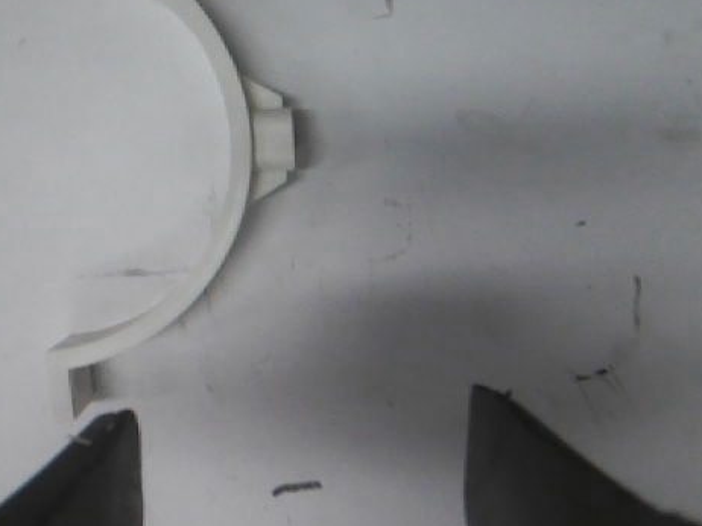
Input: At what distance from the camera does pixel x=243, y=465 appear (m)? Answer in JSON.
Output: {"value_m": 0.232}
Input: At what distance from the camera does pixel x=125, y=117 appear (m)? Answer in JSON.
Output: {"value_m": 0.219}
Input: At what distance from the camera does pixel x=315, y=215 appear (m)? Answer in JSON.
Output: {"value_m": 0.227}
